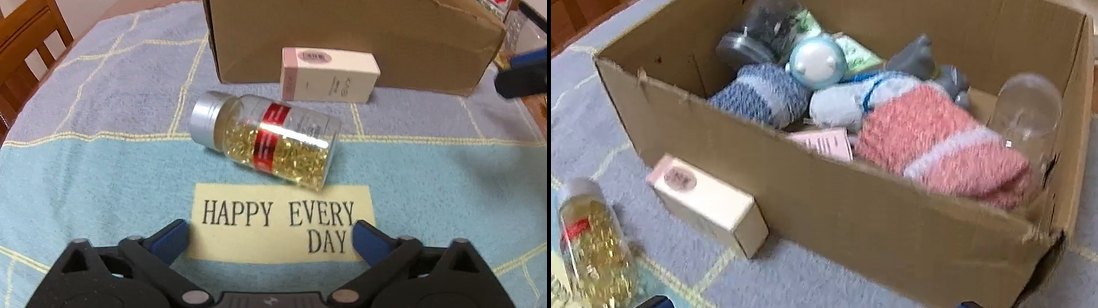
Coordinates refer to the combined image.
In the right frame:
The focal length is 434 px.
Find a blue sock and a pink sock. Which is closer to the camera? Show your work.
Blue sock: pixel (762, 95), depth ≈ 31.3 cm
Pink sock: pixel (942, 147), depth ≈ 20.4 cm
Comparison: 20.4 < 31.3
Closer to the camera: pink sock
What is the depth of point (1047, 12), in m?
0.264
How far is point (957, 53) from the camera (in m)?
0.339
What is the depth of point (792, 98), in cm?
32.2
